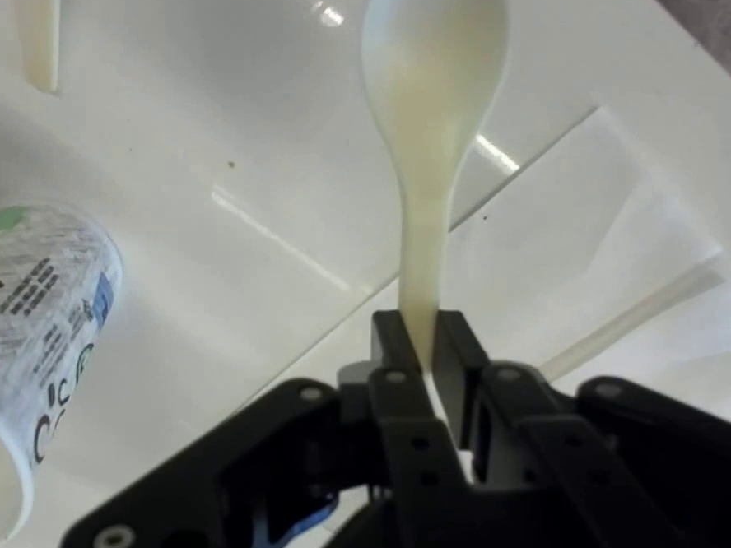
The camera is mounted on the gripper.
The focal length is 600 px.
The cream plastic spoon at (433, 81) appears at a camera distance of 16.4 centimeters.
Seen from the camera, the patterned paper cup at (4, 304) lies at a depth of 17.5 centimeters.
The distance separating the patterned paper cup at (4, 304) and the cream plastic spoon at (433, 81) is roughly 14.2 centimeters.
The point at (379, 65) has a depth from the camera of 16.7 centimeters.
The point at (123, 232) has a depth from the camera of 24.9 centimeters.
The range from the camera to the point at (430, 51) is 16.3 centimeters.
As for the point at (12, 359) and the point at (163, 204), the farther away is the point at (163, 204).
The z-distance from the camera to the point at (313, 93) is 21.9 centimeters.
